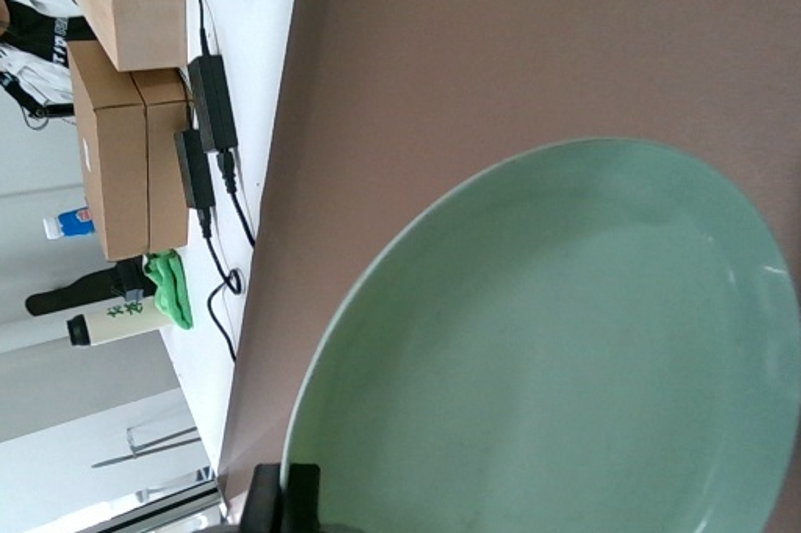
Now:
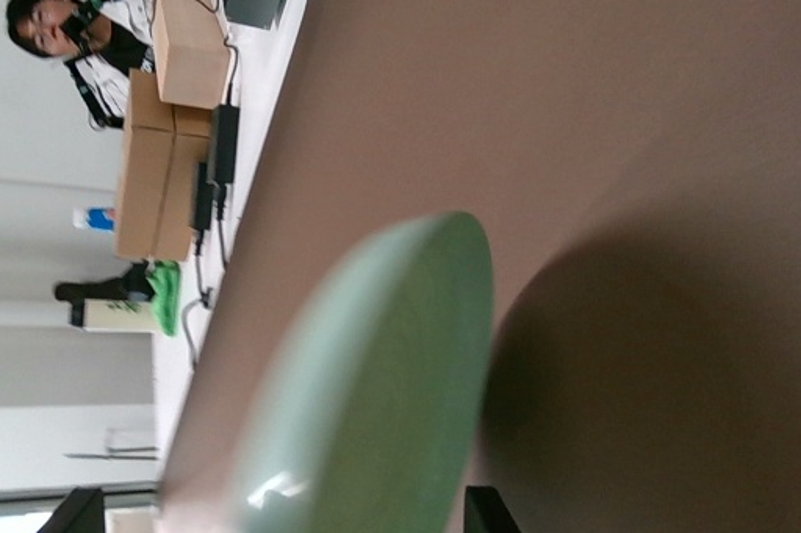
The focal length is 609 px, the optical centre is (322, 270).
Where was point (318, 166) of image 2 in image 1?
[399, 96]
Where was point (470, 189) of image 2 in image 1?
[783, 64]
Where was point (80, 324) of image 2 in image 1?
[85, 342]
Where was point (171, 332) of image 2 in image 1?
[189, 324]
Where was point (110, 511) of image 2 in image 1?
[171, 526]
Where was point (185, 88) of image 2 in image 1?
[143, 48]
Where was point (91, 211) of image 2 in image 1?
[61, 217]
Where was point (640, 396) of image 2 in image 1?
out of view
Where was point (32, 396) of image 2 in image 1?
[38, 419]
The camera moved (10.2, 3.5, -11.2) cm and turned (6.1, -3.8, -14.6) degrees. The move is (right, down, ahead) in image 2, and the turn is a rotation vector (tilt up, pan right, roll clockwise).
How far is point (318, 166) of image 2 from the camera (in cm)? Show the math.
Match in image 1: (399, 96)
Lens distortion: small
With the camera's turn undone = (399, 96) rotated by (-6.1, 3.8, 14.6) degrees = (471, 192)
Shift in x = 471 - 318 = 153 px
Pixels from centre = 471 - 322 = 149 px
Depth = (focal length · move right - pixels from centre · move ahead) / shift = (609 · 10.2 - 149 · (-11.2)) / 153 = (6211.8 - (-1668.8)) / 153 = 7880.6 / 153 = 51.5 cm
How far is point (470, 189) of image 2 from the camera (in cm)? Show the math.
Match in image 1: (783, 64)
Lens distortion: small
With the camera's turn undone = (783, 64) rotated by (-6.1, 3.8, 14.6) degrees = (870, 255)
Shift in x = 870 - 470 = 400 px
Pixels from centre = 870 - 322 = 548 px
Depth = (focal length · move right - pixels from centre · move ahead) / shift = (609 · 10.2 - 548 · (-11.2)) / 400 = (6211.8 - (-6137.6)) / 400 = 12349.4 / 400 = 30.9 cm
